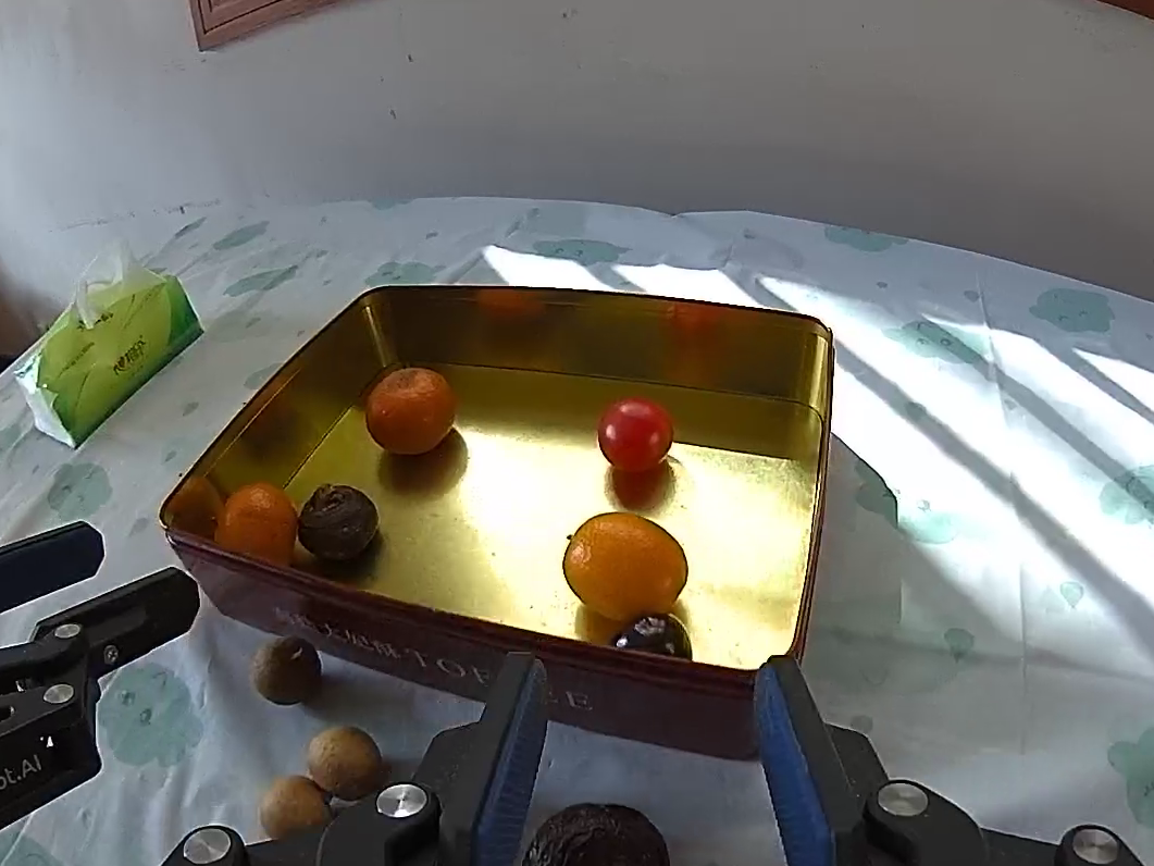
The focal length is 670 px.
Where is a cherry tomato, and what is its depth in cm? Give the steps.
Position in the image: (631, 428)
Endpoints: (597, 435), (672, 435)
Apparent size = 672 - 597 = 75 px
Actual size ≈ 3.0 cm
Depth = focal length × actual size / apparent size = 670 × 3.0 / 75 = 26.8 cm
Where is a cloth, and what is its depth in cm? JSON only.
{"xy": [1139, 576], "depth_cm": 22.6}
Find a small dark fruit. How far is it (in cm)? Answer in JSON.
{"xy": [661, 634], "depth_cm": 19.6}
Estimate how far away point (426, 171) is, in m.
0.673
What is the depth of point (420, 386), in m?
0.283
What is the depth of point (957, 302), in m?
0.382
